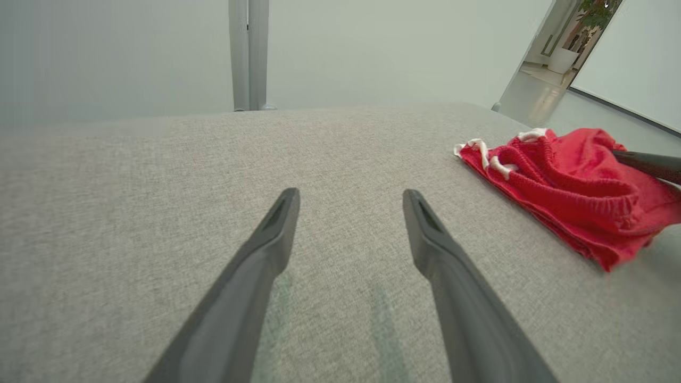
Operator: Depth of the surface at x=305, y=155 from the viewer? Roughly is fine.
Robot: 22 centimeters.
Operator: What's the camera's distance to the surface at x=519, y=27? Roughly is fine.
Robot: Approximately 88 centimeters.
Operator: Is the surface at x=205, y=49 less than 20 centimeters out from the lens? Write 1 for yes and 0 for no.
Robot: 0
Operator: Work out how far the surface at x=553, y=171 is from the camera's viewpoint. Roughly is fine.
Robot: That's 21 centimeters.
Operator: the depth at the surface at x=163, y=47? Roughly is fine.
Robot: That's 44 centimeters.
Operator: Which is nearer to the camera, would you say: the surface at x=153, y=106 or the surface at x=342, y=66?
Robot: That would be the surface at x=153, y=106.
